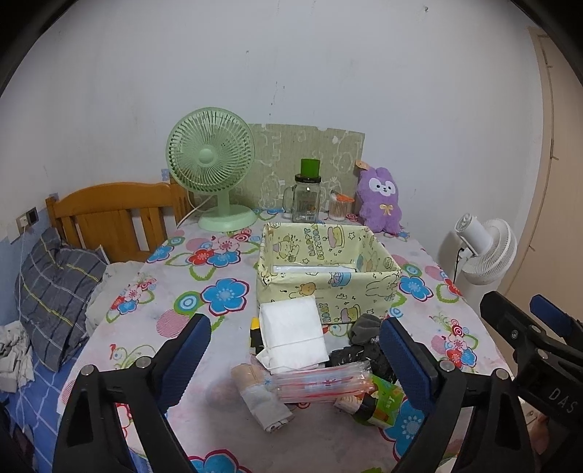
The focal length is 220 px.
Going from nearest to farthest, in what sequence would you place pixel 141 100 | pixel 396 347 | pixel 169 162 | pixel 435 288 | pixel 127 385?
pixel 127 385, pixel 396 347, pixel 435 288, pixel 169 162, pixel 141 100

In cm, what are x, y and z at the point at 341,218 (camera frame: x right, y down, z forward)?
(14.8, -11.3, 68.6)

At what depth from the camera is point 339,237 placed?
0.410m

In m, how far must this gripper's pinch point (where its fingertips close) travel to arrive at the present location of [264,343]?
0.137

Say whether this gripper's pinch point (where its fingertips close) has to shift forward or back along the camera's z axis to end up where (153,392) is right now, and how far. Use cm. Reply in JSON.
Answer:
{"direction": "back", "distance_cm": 7.3}

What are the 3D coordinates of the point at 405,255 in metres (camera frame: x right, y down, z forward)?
(0.281, 0.004, 0.520)

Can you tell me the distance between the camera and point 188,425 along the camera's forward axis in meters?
0.173

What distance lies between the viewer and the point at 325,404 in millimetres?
215

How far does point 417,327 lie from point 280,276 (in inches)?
9.65

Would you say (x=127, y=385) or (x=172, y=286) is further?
(x=172, y=286)

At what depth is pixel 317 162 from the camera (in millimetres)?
551

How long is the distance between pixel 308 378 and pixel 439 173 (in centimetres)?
82.9

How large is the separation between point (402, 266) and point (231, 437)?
46.9 cm

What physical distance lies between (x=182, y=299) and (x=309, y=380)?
26.0 cm

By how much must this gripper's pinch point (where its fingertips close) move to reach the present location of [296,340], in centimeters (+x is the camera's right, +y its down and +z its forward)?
(0.3, 6.3, 11.3)

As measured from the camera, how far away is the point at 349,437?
0.177 meters

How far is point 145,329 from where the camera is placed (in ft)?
0.923

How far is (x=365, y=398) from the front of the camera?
0.194 metres

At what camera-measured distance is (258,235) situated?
57.1 centimetres

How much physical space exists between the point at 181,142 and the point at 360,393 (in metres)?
0.556

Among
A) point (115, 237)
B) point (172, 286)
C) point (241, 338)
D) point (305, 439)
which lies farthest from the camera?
point (115, 237)

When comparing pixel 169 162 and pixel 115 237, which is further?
pixel 115 237

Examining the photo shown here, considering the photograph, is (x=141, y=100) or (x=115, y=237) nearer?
(x=141, y=100)

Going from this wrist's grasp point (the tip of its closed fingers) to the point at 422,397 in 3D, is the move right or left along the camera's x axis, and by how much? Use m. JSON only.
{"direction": "right", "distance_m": 0.047}

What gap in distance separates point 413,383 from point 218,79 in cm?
78.9

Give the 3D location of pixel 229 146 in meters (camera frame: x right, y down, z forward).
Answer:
(-0.139, -0.233, 0.431)

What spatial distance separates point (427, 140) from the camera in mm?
614
